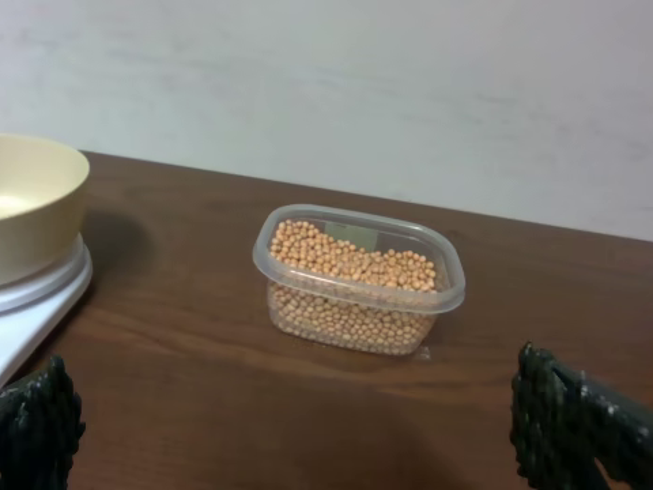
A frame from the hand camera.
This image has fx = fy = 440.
the point at (44, 196) z-depth = 36.2 cm
farther one between the point at (392, 42) and the beans at (351, 259) = the point at (392, 42)
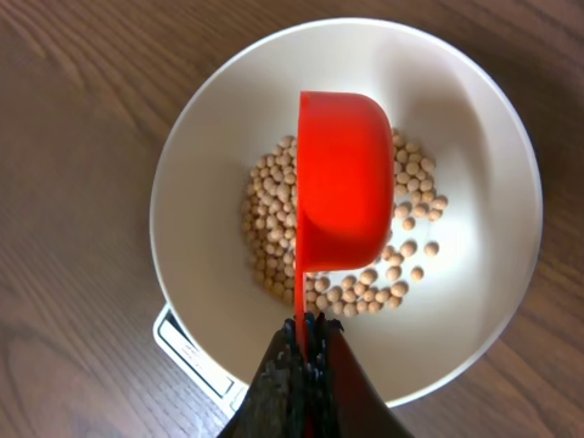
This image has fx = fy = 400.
the beans at (270, 208) z-depth = 23.1 cm
farther one between the point at (335, 90) and the point at (48, 313) = the point at (48, 313)
